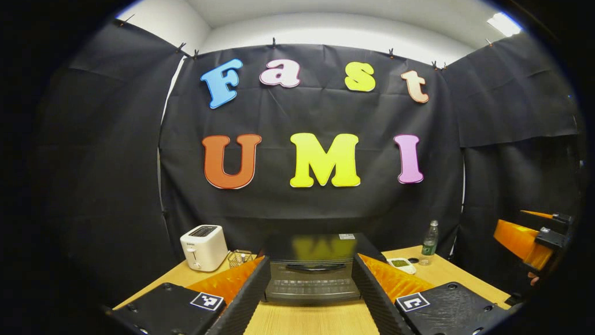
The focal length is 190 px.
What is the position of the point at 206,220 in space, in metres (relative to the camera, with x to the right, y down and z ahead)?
(-0.447, 0.279, 0.787)

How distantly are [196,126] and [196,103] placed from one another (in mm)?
157

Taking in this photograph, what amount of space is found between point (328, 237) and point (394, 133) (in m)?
0.654

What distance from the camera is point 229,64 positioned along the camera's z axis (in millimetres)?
877

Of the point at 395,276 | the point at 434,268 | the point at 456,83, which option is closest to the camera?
the point at 395,276

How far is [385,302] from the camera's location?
59 millimetres

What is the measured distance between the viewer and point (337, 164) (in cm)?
80.4

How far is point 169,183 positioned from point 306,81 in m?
0.920

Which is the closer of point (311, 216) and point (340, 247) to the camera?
point (340, 247)

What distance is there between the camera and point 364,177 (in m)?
0.790

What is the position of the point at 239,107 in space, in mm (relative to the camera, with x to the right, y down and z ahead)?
(-298, -344, 854)

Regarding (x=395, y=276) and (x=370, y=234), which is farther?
(x=370, y=234)

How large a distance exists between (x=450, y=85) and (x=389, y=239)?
3.658 ft

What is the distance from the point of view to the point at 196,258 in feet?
1.583

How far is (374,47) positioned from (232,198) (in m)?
1.331

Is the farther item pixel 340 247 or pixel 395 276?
pixel 340 247

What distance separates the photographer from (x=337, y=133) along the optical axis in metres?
0.823

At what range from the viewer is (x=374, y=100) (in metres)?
0.838

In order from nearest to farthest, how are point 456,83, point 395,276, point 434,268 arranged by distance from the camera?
point 395,276, point 434,268, point 456,83

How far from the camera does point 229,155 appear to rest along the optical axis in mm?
826

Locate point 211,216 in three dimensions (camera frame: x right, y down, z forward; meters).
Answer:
(-0.416, 0.255, 0.790)

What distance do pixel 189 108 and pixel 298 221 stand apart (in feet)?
2.839

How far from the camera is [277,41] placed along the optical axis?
0.917 meters
